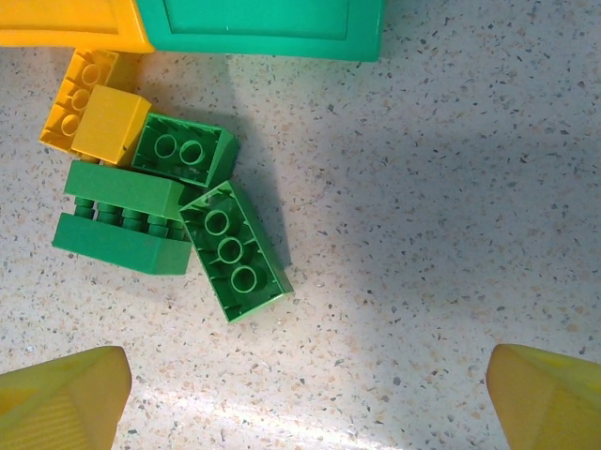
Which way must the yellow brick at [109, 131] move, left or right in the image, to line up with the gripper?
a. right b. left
a
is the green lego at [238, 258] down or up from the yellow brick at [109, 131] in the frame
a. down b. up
a
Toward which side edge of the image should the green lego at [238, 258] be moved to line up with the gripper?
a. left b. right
b
